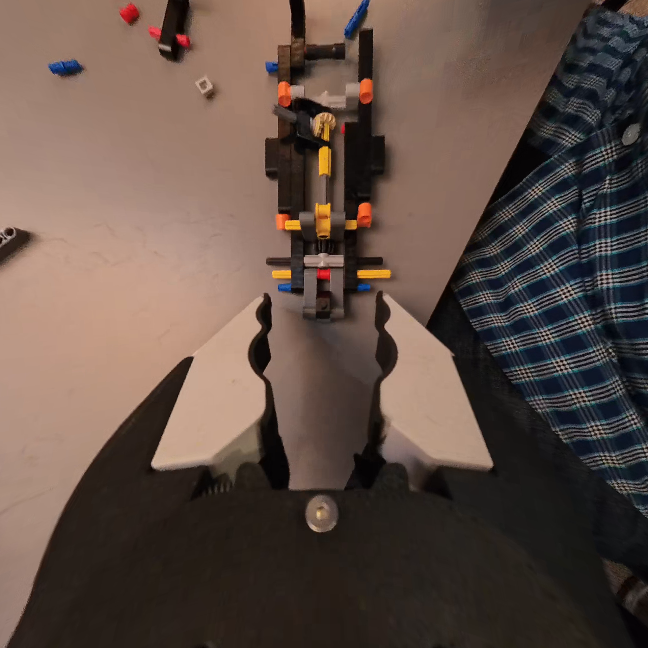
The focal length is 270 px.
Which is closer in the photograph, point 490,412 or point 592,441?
point 490,412

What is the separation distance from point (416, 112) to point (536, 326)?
15.9 centimetres

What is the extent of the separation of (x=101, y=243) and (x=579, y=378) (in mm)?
305

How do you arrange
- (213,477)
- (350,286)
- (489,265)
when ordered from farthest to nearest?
(489,265) > (350,286) > (213,477)

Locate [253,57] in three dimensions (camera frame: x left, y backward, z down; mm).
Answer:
(45, -173, -169)

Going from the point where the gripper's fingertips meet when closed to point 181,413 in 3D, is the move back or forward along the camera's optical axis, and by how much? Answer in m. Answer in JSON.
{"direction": "back", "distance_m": 0.080}

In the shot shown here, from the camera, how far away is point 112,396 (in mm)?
170

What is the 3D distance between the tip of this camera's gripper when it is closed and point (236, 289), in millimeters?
60

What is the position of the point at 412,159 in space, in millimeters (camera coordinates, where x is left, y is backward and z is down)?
(-58, -176, -106)

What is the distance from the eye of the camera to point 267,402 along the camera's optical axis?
2.94 inches

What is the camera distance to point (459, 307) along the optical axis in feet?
0.67

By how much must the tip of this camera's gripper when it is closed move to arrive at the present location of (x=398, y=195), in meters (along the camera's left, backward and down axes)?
(-0.048, -0.024, -0.067)

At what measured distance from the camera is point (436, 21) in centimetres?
17.6

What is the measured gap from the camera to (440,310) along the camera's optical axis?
20.5 cm

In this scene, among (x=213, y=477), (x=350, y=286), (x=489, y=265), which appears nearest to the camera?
(x=213, y=477)

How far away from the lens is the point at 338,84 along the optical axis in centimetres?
17.4

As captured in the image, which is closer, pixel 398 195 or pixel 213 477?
pixel 213 477

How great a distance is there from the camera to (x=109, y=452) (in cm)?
6.3

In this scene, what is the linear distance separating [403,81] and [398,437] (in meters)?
0.22

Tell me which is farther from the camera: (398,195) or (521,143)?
(521,143)

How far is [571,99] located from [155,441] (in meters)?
0.34

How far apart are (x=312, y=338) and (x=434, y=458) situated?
4.68 inches

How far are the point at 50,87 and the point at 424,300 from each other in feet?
0.88

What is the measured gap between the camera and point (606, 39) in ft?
0.73

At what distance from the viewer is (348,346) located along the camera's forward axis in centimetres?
17.5

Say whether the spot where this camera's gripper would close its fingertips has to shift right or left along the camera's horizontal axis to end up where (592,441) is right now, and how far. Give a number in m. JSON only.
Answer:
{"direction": "right", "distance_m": 0.162}

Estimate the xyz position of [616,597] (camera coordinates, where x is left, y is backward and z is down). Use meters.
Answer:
(-0.916, -0.852, 0.856)
